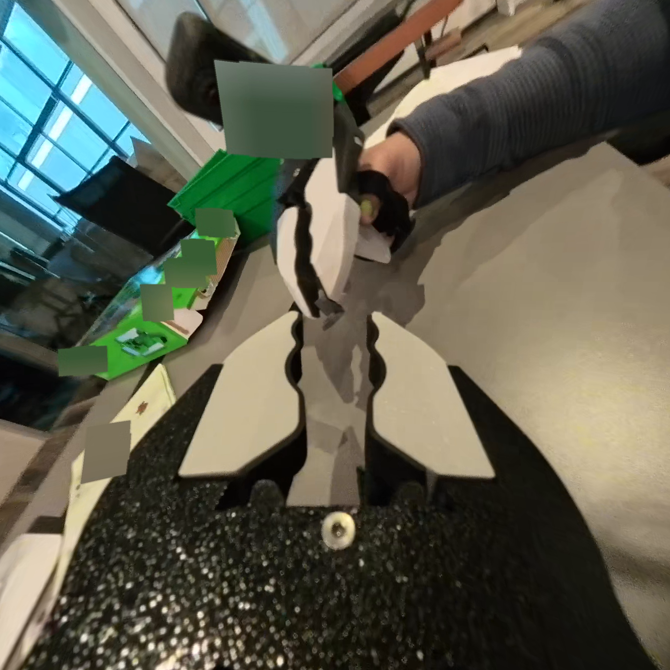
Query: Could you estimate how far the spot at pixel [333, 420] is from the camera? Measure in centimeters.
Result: 20.1 cm
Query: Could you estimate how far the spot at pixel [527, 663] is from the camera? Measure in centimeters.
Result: 3.7 cm
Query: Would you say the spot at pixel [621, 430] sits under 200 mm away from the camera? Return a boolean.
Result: true
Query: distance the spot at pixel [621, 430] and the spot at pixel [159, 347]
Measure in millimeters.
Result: 502 mm
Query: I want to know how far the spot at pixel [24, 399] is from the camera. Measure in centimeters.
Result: 290.5 cm
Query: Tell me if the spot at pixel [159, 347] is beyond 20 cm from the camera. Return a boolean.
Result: true
